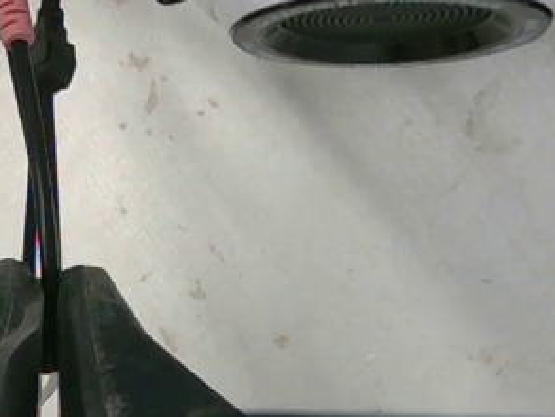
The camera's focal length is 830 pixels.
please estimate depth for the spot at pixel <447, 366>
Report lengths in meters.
The estimated depth of the spot at pixel <447, 366> from the camera is 0.334 metres.
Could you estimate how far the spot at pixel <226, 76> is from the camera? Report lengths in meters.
From the viewpoint of this photo, the spot at pixel <226, 76> is 0.324 metres away.
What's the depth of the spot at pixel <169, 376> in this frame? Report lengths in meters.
From the lens, the spot at pixel <169, 376> is about 0.090 metres away.
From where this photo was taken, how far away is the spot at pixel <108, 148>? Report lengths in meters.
The spot at pixel <108, 148> lies at roughly 0.330 metres from the camera.
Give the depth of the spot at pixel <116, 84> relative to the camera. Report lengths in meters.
The depth at the spot at pixel <116, 84> is 0.326 metres.
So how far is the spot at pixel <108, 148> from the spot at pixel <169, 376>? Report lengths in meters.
Measured point to point, the spot at pixel <108, 148> and the spot at pixel <169, 376> are 0.250 metres apart.
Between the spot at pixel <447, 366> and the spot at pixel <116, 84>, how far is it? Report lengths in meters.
In the real scene, the spot at pixel <116, 84> and the spot at pixel <447, 366> are separated by 0.166 metres, point to point.
